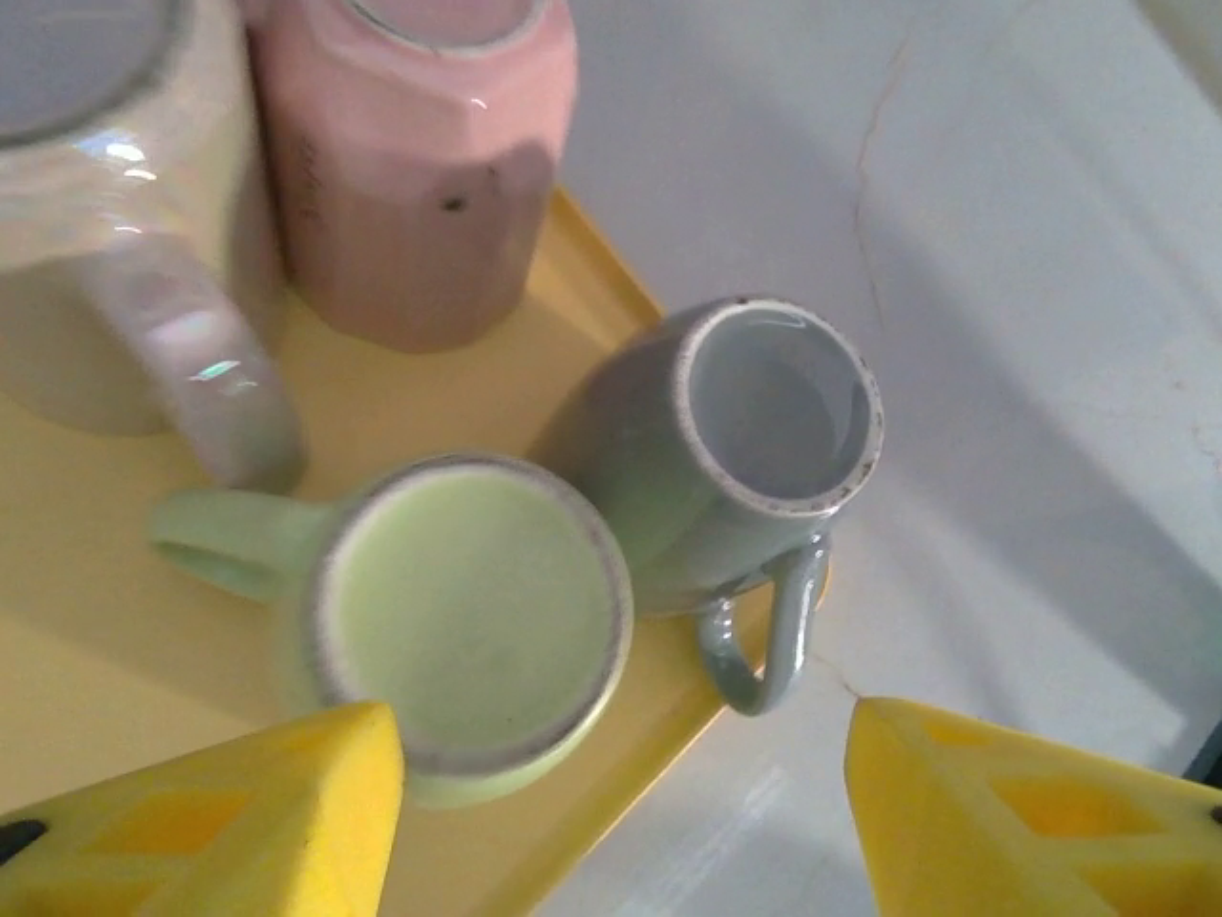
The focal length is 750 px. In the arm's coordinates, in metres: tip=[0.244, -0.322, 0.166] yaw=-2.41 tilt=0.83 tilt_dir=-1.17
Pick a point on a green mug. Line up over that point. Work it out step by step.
Green mug: at (455, 593)
Spot straight below the gripper: (546, 731)
Error right in the image ≈ -0.016 m
Error up in the image ≈ 0.024 m
Image right, in the arm's axes = (cos(yaw), sin(yaw)) = (cos(-2.41), sin(-2.41)) = (-0.744, -0.668)
Image up, in the arm's axes = (-sin(yaw), cos(yaw)) = (0.668, -0.744)
Move = error right × image right + error up × image up = -0.016 × (-0.744, -0.668) + 0.024 × (0.668, -0.744) = (0.028, -0.007) m
New position = tip + move = (0.244, -0.322) + (0.028, -0.007) = (0.272, -0.329) m
Distance to move = √(0.028² + (-0.007)²) = 0.029 m
Lined up before the move (within 0.02 m)? 0.029 ≥ 0.02, so no
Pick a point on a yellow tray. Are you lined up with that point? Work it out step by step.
Yellow tray: at (134, 667)
Spot straight below the gripper: (546, 731)
Error right in the image ≈ -0.089 m
Error up in the image ≈ 0.016 m
Image right, in the arm's axes = (cos(yaw), sin(yaw)) = (cos(-2.41), sin(-2.41)) = (-0.744, -0.668)
Image up, in the arm's axes = (-sin(yaw), cos(yaw)) = (0.668, -0.744)
Move = error right × image right + error up × image up = -0.089 × (-0.744, -0.668) + 0.016 × (0.668, -0.744) = (0.077, 0.048) m
New position = tip + move = (0.244, -0.322) + (0.077, 0.048) = (0.321, -0.274) m
Distance to move = √(0.077² + 0.048²) = 0.091 m
Lined up (within 0.02 m)? 0.091 ≥ 0.02, so no
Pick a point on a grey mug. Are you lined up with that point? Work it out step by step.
Grey mug: at (722, 438)
Spot straight below the gripper: (546, 731)
Error right in the image ≈ 0.038 m
Error up in the image ≈ 0.059 m
Image right, in the arm's axes = (cos(yaw), sin(yaw)) = (cos(-2.41), sin(-2.41)) = (-0.744, -0.668)
Image up, in the arm's axes = (-sin(yaw), cos(yaw)) = (0.668, -0.744)
Move = error right × image right + error up × image up = 0.038 × (-0.744, -0.668) + 0.059 × (0.668, -0.744) = (0.011, -0.069) m
New position = tip + move = (0.244, -0.322) + (0.011, -0.069) = (0.255, -0.391) m
Distance to move = √(0.011² + (-0.069)²) = 0.070 m
Lined up (within 0.02 m)? 0.070 ≥ 0.02, so no
